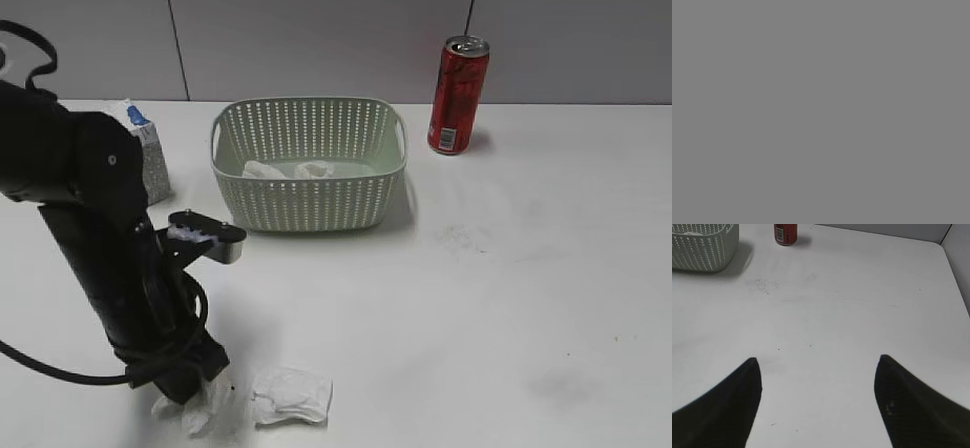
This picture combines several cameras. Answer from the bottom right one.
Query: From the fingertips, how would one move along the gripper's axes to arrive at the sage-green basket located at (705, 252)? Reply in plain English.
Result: To get to the sage-green basket located at (705, 252): 7.9 in to the left, 1.0 in up and 13.5 in forward.
